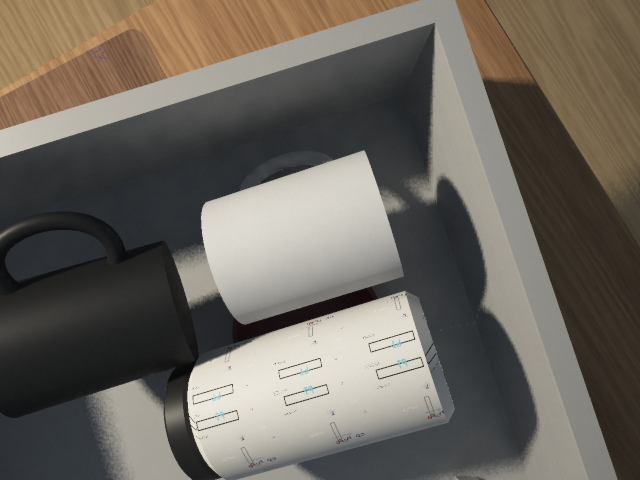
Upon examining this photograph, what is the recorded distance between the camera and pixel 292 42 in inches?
11.03

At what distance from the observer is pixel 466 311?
0.389 m

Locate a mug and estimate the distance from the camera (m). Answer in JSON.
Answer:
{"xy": [299, 235], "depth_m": 0.286}

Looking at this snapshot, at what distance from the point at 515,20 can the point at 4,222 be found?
121.5 cm

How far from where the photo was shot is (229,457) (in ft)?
0.948

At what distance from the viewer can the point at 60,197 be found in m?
0.383

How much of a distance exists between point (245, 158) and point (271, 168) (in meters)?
0.039

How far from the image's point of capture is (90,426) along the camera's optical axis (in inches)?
15.14

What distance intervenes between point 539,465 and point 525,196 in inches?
7.23

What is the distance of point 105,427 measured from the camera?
384mm

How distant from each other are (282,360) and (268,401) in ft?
0.073

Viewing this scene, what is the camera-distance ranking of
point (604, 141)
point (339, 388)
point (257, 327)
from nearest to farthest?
point (339, 388) < point (257, 327) < point (604, 141)

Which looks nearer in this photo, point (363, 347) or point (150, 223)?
point (363, 347)

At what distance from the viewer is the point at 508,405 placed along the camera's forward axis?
37.3 centimetres

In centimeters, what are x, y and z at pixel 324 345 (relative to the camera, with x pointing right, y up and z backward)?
(0.2, -5.6, -28.8)

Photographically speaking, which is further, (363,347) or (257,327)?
(257,327)

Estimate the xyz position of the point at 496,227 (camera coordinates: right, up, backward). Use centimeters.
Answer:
(9.3, 0.7, -28.6)

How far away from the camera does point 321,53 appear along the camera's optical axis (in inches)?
11.02
